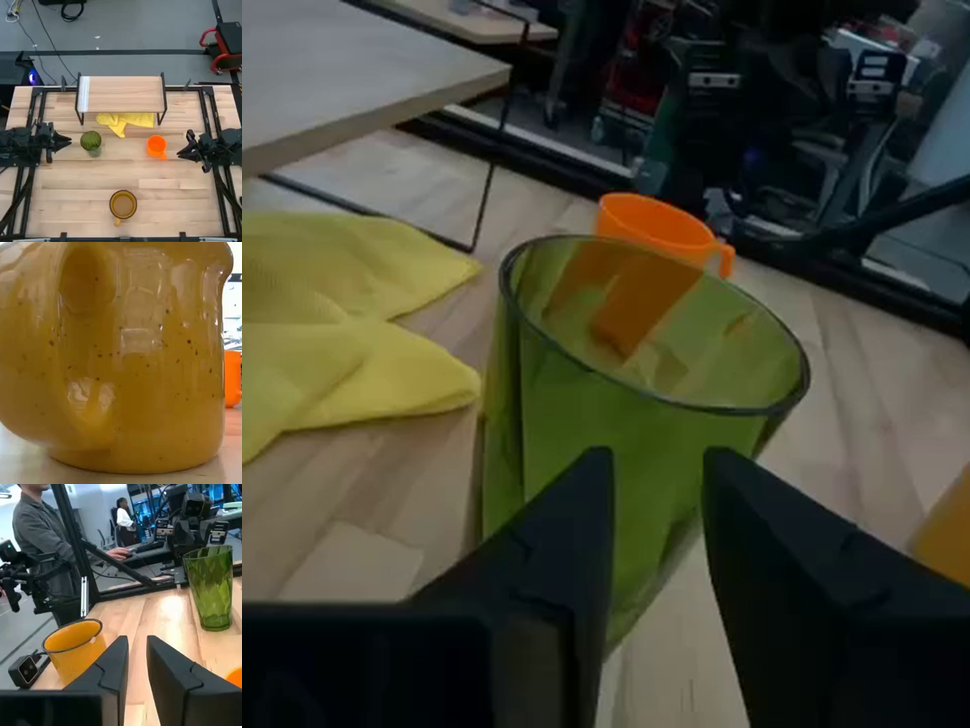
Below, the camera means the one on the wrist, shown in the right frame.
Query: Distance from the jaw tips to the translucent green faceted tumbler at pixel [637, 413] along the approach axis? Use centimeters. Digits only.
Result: 4.4
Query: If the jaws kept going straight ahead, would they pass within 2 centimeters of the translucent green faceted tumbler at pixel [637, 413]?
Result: yes
